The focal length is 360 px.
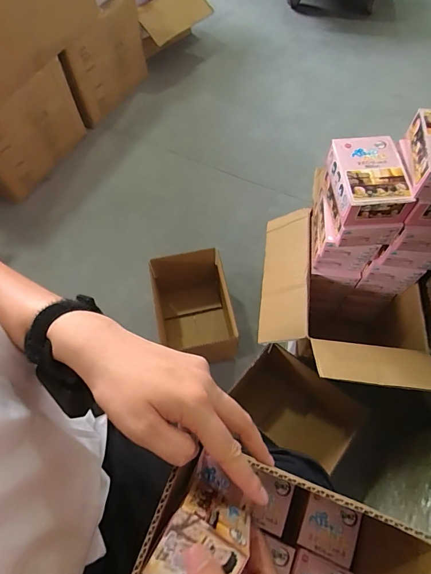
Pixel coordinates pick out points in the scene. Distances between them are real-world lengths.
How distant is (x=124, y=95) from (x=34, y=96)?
43.6 centimetres

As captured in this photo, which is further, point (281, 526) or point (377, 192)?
point (377, 192)

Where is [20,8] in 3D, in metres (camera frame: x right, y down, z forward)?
(-0.621, -0.887, 1.159)

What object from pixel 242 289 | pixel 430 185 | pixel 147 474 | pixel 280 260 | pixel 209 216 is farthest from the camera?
pixel 209 216

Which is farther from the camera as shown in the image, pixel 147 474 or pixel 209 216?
pixel 209 216

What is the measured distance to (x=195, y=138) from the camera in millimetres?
1634

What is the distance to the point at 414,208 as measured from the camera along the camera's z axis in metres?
0.703

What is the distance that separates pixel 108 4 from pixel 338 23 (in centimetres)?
141.4

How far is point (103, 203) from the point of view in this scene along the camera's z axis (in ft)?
5.041

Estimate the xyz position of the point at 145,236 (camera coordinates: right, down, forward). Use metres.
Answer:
(-0.297, -0.215, 1.542)

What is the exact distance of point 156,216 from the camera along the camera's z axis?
1568 millimetres

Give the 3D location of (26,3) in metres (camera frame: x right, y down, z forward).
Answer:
(-0.605, -0.908, 1.167)

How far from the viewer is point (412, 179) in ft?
2.339

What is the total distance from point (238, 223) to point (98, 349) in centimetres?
125.4

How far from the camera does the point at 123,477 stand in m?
0.452

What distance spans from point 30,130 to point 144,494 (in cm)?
133.9

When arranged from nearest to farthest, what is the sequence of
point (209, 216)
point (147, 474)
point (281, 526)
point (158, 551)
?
1. point (158, 551)
2. point (281, 526)
3. point (147, 474)
4. point (209, 216)

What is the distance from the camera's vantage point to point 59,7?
49.54 inches

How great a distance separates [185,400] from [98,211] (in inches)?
54.84

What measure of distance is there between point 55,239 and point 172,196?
0.511m

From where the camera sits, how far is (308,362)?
91.8cm

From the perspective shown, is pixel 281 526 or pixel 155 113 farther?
pixel 155 113

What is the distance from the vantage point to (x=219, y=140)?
1.704 meters
